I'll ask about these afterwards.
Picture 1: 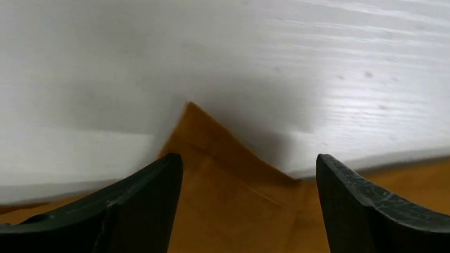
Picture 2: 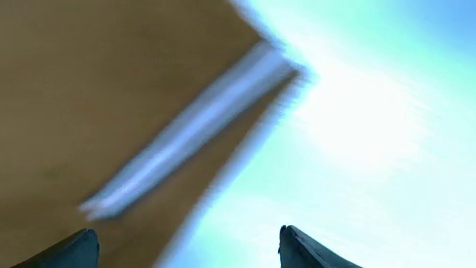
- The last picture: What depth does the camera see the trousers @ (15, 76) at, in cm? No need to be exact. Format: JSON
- {"result_cm": 21}
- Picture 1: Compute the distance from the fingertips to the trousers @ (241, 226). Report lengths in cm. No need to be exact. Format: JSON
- {"result_cm": 6}
